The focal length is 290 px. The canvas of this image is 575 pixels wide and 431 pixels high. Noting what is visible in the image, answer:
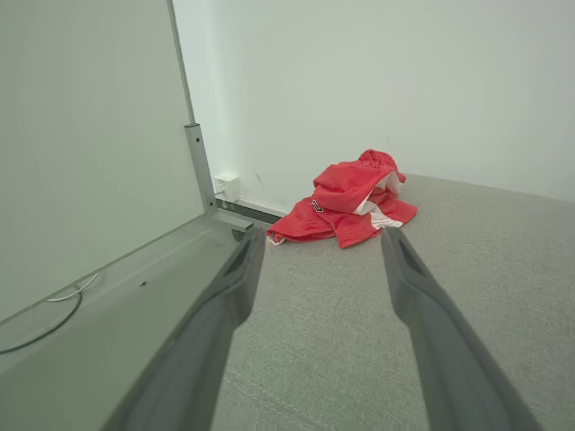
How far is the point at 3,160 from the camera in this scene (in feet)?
1.94

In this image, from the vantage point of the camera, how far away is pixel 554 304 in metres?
0.23

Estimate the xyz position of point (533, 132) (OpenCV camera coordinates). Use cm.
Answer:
(50.0, -17.2, 52.9)

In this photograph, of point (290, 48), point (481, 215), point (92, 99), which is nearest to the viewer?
point (481, 215)

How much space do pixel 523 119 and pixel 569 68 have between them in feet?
0.36

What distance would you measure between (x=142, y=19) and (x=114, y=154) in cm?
32.9

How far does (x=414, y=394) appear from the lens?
19.8cm

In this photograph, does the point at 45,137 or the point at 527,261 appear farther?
the point at 45,137

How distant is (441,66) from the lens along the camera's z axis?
1.920ft

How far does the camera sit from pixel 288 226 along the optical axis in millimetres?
375

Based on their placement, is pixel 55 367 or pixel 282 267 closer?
pixel 282 267

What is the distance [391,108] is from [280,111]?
325mm

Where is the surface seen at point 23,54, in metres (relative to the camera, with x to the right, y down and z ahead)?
(-0.497, -0.303, 0.575)

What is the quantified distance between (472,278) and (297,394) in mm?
202

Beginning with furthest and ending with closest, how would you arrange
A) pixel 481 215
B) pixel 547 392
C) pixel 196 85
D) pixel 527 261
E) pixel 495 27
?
pixel 196 85
pixel 495 27
pixel 481 215
pixel 527 261
pixel 547 392

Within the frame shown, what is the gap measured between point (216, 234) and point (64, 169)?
49.4 centimetres

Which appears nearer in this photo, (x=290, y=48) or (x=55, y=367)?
(x=55, y=367)

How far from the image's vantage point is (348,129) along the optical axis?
0.76m

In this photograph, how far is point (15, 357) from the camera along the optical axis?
67.1 centimetres

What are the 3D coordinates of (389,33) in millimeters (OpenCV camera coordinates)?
(225, -402, 621)

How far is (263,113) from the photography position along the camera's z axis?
89.2cm

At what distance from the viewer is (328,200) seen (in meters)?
0.34

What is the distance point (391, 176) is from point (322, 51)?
522mm
